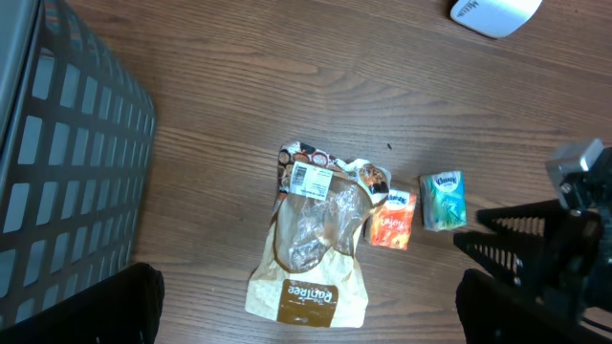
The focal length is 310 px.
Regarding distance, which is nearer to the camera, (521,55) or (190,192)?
(190,192)

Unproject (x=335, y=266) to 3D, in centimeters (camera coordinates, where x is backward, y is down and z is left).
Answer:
(-37.7, 11.3, -3.3)

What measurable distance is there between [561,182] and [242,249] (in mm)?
333

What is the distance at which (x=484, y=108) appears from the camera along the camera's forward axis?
43.2 cm

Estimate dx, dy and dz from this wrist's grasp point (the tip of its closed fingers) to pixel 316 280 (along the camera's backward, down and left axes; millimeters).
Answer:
(-279, 96, -11)

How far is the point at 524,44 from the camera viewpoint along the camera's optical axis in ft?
1.44

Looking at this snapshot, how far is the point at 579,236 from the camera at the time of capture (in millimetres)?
221

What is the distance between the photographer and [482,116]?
43.2 cm

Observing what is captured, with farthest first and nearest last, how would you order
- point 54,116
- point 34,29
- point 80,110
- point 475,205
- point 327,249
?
point 475,205
point 327,249
point 80,110
point 54,116
point 34,29

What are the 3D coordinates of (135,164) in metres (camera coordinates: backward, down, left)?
(-0.336, -0.009, 0.188)

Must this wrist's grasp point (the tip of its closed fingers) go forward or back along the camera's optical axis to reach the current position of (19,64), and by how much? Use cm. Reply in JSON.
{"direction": "forward", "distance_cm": 5.2}

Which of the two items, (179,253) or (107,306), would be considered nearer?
(107,306)

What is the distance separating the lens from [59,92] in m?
0.18

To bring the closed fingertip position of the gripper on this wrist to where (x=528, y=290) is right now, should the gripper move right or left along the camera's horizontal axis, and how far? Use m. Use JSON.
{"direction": "right", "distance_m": 0.170}

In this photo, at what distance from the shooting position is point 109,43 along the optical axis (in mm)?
386

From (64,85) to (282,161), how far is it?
24.7 cm

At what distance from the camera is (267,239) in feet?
1.31

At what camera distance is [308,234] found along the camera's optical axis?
14.69 inches

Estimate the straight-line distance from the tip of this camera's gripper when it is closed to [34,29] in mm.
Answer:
181

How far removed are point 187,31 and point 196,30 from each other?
0.01 meters

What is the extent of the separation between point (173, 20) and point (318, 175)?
0.890 feet

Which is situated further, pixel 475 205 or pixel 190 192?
pixel 475 205

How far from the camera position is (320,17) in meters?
0.41

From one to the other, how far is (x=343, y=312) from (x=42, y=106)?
1.166 feet

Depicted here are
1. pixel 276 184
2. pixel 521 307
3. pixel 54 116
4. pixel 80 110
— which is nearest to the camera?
pixel 521 307

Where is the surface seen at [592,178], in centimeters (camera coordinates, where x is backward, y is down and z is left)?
(-20.8, 0.3, -19.2)

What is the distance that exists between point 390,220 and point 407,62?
215mm
